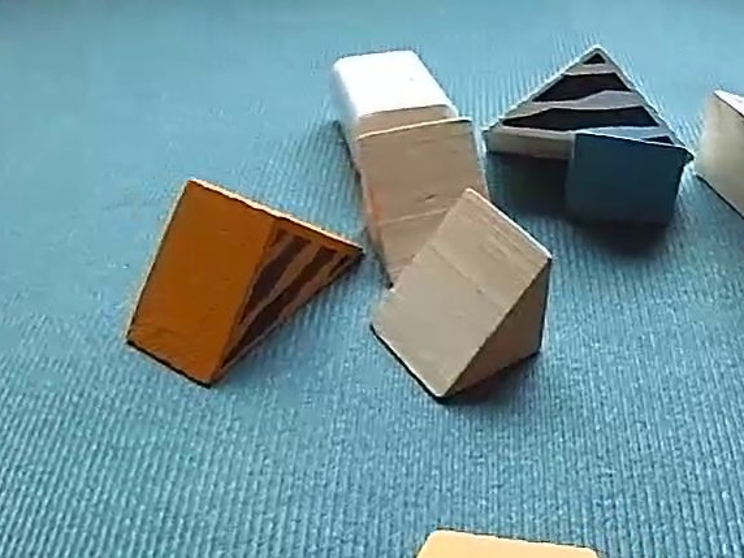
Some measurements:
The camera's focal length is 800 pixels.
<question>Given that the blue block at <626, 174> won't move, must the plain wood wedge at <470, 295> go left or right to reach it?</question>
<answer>Right</answer>
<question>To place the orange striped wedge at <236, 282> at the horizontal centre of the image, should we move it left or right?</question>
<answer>Right</answer>
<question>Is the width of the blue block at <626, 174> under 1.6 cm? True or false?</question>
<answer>False</answer>
